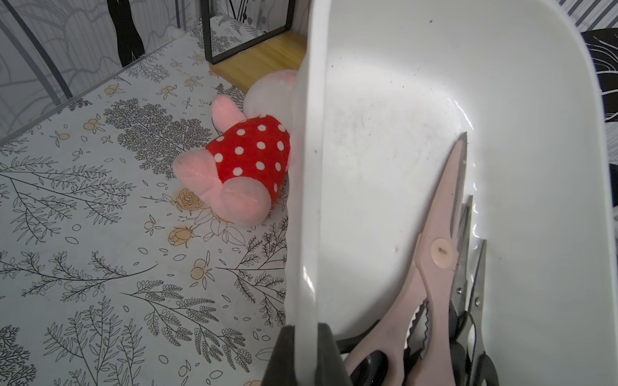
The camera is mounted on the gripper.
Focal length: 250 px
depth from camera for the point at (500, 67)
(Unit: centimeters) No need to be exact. About 15 centimeters.
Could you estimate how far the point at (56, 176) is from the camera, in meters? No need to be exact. 0.22 meters from the camera.
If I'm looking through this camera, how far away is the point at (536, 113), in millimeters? Maybe 149 millimeters.
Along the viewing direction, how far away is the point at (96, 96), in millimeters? Around 284 millimeters.
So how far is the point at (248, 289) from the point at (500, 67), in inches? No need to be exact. roughly 9 inches
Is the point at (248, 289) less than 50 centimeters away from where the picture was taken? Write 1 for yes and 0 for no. 1
